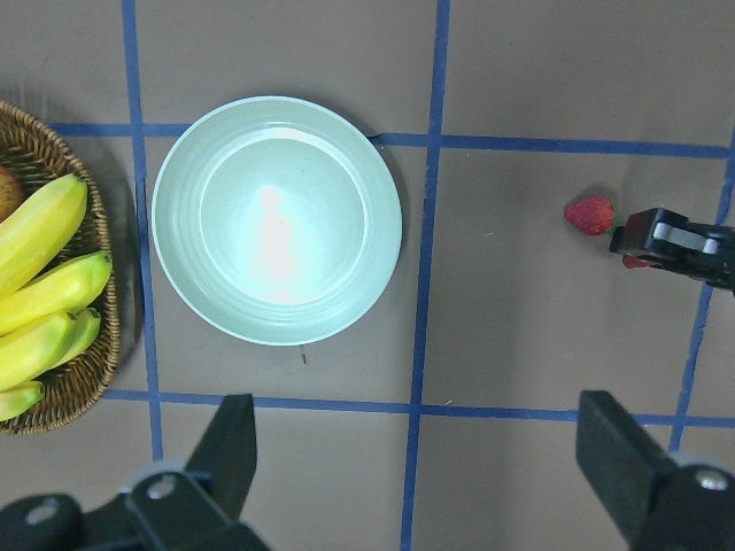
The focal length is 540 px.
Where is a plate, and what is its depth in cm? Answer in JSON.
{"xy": [277, 217], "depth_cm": 43.9}
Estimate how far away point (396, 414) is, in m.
0.490
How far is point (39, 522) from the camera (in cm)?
9.0
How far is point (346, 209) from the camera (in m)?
0.436
